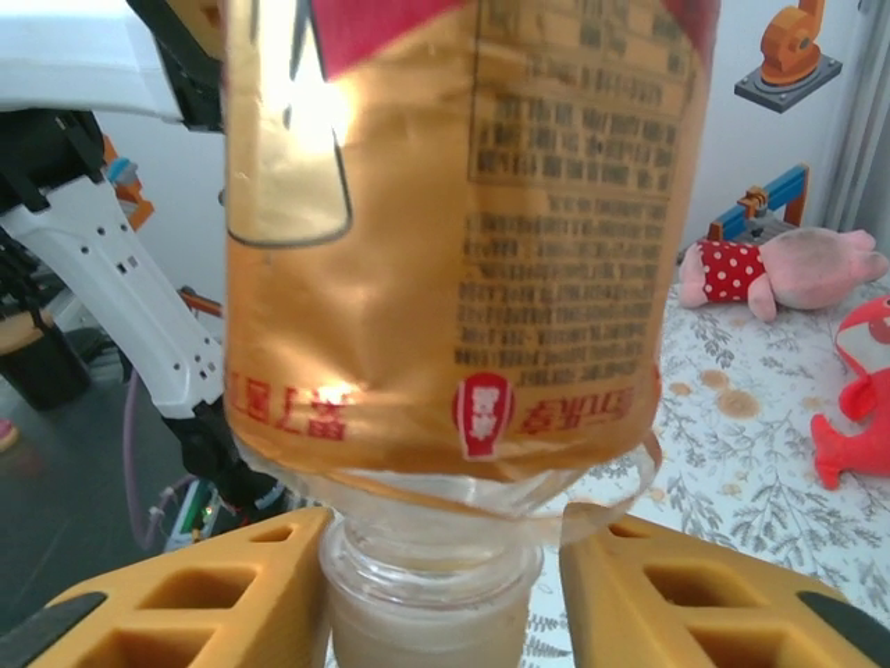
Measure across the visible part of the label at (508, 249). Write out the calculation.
Physical size ≈ 5.2 cm
Opposite edges: (228, 249), (676, 249)
Size in the image = 676 - 228 = 448 px
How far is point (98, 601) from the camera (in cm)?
6.2
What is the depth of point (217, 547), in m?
0.075
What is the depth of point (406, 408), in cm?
5.9
